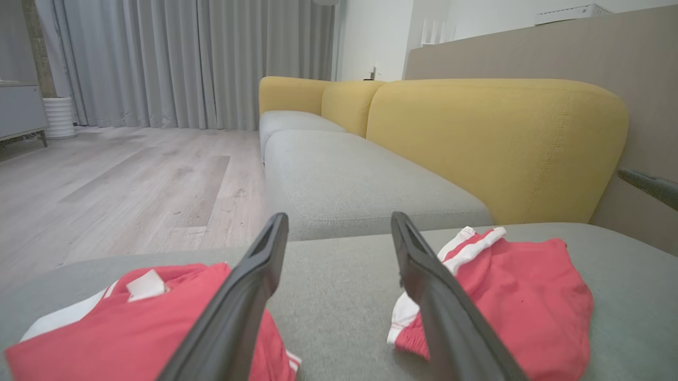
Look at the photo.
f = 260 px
Q: distance camera pixel (534, 305)
A: 0.065 m
B: 0.101 m
C: 0.158 m
D: 0.246 m
A: D
Q: does pixel (55, 336) sit further than 0.09 m away from the lens
A: Yes
B: No
A: A
Q: Estimate the real-world distance between pixel (153, 201) and pixel (496, 319).
A: 0.694 m
B: 1.505 m
A: B
